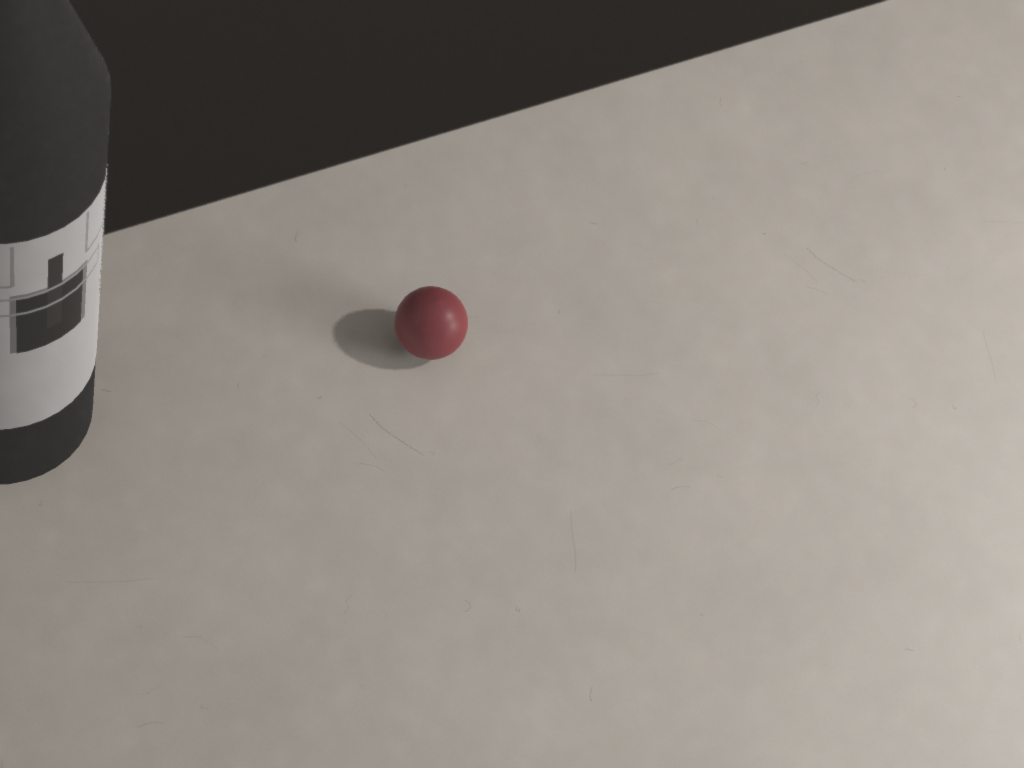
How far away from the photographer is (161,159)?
1.243 metres

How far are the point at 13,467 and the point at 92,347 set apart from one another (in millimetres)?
60

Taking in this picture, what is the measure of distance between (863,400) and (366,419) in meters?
0.237

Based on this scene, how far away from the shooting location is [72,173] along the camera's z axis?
551mm

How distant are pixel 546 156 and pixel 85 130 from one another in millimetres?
341

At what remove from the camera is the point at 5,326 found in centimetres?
59.5

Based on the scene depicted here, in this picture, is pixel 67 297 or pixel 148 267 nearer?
pixel 67 297

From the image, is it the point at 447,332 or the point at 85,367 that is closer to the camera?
the point at 85,367

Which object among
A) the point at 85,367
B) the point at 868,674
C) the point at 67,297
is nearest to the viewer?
the point at 67,297

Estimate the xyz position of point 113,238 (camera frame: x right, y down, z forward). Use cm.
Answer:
(-17.6, -6.4, 75.9)

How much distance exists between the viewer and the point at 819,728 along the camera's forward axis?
69.8 centimetres

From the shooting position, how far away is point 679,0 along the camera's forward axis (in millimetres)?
1449

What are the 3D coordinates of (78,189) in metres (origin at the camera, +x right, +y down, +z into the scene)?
(-0.141, -0.063, 0.561)

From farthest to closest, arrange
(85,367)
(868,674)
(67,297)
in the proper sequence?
(868,674), (85,367), (67,297)

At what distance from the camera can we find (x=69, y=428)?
0.674 meters

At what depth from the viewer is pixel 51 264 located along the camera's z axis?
1.901 feet

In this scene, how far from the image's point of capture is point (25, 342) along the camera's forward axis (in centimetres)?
60.6

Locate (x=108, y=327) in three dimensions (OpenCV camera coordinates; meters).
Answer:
(-0.171, -0.024, 0.731)

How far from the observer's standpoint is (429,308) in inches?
28.99

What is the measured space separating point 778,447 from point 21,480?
32.9cm

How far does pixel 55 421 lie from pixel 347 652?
143 mm

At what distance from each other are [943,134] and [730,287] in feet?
0.601

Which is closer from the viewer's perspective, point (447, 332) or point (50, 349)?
point (50, 349)
